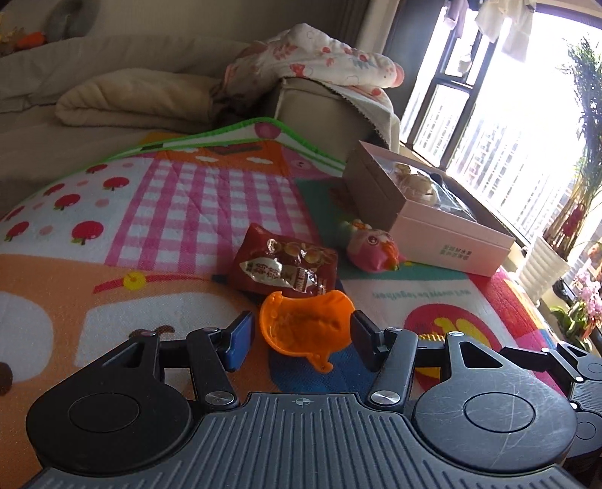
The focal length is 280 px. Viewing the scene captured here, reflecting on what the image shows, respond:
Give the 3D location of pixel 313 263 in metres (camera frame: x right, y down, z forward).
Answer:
(0.009, 0.012, 0.224)

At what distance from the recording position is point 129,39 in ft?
2.262

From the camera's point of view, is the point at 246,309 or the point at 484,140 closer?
the point at 246,309

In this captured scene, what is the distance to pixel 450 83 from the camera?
2396 mm

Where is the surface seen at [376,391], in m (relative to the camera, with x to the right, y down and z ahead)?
(0.019, 0.037, 0.064)

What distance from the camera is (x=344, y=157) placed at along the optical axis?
54.1cm

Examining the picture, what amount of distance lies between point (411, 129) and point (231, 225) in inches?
139.54

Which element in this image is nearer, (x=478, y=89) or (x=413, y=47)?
(x=413, y=47)

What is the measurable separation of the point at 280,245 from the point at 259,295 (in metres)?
0.046

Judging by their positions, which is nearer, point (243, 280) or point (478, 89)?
point (243, 280)

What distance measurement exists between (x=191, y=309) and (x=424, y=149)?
132.85 inches

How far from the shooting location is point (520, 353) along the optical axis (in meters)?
0.188

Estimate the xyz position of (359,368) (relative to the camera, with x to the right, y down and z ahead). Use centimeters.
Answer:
(3.9, 8.2, 17.7)

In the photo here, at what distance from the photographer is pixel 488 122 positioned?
2.068 meters

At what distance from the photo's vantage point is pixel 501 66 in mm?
1755

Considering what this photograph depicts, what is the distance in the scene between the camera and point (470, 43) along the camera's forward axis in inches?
75.05

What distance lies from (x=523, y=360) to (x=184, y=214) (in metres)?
0.351

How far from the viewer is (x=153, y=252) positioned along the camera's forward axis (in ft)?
0.663

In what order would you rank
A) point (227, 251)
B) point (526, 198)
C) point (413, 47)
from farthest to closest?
point (526, 198)
point (413, 47)
point (227, 251)

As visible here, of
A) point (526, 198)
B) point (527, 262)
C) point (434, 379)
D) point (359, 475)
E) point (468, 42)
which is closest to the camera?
point (359, 475)

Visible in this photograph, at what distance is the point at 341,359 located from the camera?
17.9 centimetres

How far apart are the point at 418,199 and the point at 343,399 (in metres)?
0.264

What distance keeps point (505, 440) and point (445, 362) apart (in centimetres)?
4.2
